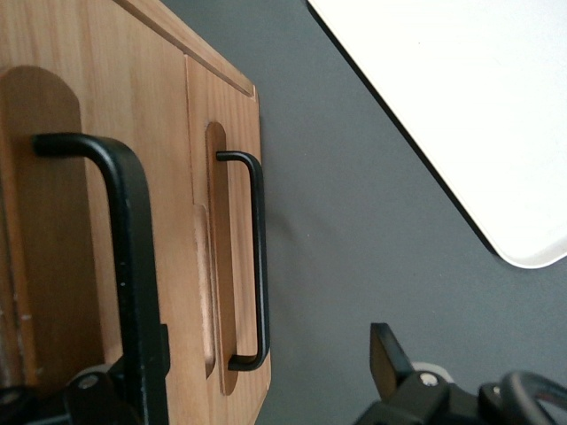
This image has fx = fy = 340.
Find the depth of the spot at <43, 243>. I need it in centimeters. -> Somewhere near 10.8 centimeters.
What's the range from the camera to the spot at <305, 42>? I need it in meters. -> I'd say 0.354 meters.
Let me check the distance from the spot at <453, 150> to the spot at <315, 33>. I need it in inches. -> It comes to 7.2 inches.
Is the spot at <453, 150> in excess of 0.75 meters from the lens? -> No.
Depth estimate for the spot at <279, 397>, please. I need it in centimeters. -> Its depth is about 41.2 centimeters.
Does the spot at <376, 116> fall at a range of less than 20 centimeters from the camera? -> No.
